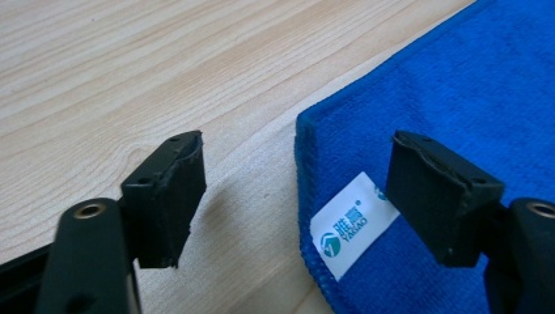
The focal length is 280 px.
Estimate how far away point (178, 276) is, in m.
0.097
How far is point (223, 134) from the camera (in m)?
0.121
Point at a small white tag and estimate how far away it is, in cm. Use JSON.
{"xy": [355, 217], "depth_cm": 10.4}
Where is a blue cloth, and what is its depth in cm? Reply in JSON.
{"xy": [461, 89], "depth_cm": 12.9}
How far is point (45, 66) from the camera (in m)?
0.140
